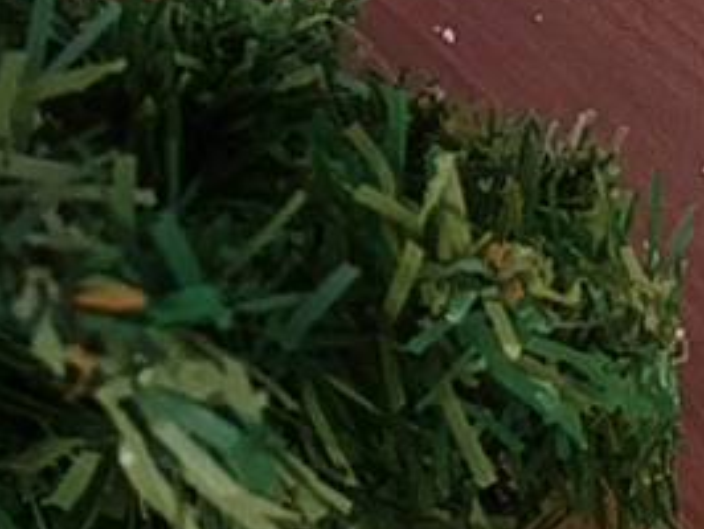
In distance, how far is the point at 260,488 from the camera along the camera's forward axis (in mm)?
66

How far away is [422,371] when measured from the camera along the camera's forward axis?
92 millimetres

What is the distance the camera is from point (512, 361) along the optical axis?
0.093 m

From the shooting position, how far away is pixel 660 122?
0.403m

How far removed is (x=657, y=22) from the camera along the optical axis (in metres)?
0.430

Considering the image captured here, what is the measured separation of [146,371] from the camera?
6.2 centimetres

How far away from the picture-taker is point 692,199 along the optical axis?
38.5 cm

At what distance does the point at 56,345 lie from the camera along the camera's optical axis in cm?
6.1

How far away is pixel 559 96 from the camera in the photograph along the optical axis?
16.11 inches

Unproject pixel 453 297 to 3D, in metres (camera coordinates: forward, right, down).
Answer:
(0.090, 0.010, 0.003)

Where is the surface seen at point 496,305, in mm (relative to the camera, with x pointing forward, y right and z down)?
(91, 15, 4)

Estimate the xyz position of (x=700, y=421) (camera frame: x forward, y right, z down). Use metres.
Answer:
(0.342, 0.141, 0.062)
